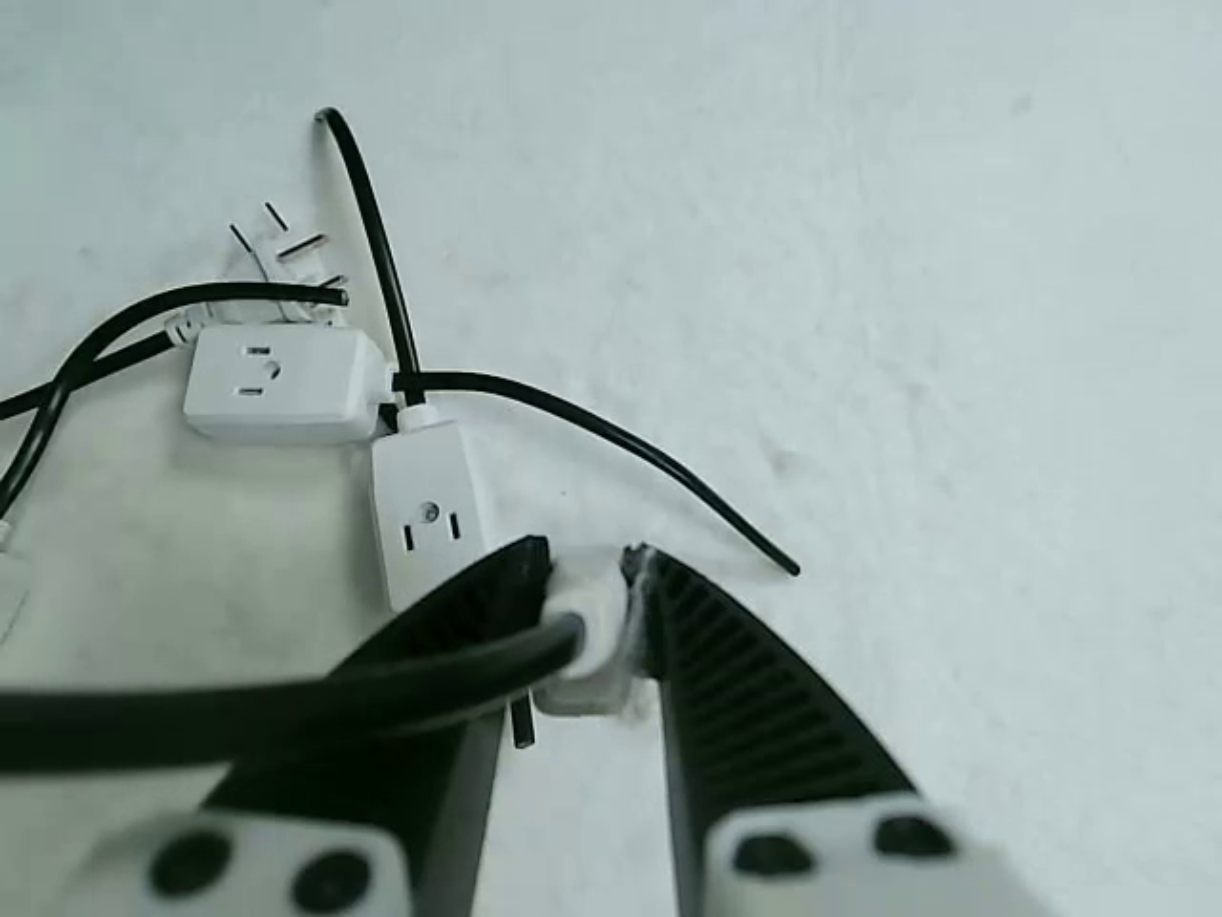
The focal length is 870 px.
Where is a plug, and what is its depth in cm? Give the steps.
Location: (426, 505)
Endpoints: (375, 513), (475, 497)
Apparent size = √((475 - 375)² + (513 - 497)²) = 101 px
Actual size ≈ 2.6 cm
Distance from the camera = focal length × actual size / apparent size = 870 × 2.6 / 101 = 22.4 cm
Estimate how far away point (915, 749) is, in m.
0.217
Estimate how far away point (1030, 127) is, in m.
0.290
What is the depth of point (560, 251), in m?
0.273
